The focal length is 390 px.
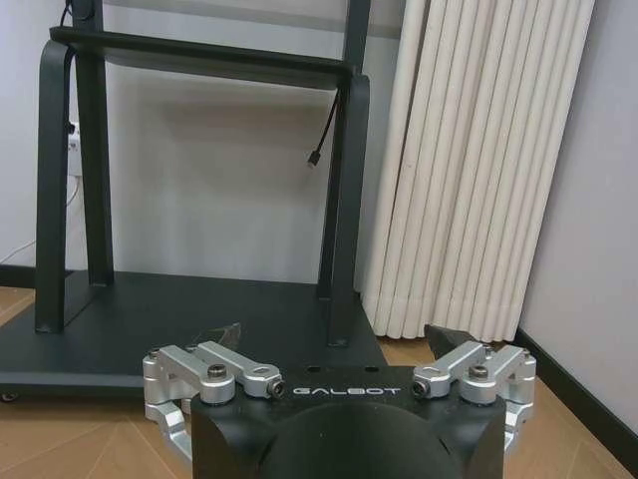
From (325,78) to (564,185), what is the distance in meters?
0.570

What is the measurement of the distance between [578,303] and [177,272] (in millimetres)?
931

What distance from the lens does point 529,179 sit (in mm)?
838

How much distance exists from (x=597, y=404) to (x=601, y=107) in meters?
0.568

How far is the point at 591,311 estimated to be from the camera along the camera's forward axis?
753mm

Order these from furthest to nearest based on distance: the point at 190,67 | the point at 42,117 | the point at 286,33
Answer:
the point at 286,33, the point at 190,67, the point at 42,117

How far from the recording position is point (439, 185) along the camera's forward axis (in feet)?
2.742

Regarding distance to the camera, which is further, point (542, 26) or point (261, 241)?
point (261, 241)

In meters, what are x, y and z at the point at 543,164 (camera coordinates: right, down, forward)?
(0.493, -0.169, 0.830)

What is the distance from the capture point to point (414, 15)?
2.464 ft

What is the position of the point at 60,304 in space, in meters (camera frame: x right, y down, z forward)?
(-0.452, 0.110, 0.688)

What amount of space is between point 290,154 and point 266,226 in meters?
0.192

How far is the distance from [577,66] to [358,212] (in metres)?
0.548

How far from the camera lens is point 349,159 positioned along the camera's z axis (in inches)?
27.73

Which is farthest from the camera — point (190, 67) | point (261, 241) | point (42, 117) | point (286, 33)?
point (261, 241)

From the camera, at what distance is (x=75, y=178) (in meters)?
0.941

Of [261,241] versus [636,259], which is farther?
[261,241]

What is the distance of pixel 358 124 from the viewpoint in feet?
2.289

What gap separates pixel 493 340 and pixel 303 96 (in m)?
0.741

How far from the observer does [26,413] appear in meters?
0.621

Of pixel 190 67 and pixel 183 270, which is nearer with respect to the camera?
pixel 190 67

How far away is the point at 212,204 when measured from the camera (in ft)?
3.221

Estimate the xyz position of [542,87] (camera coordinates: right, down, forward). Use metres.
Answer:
(0.466, -0.317, 0.786)
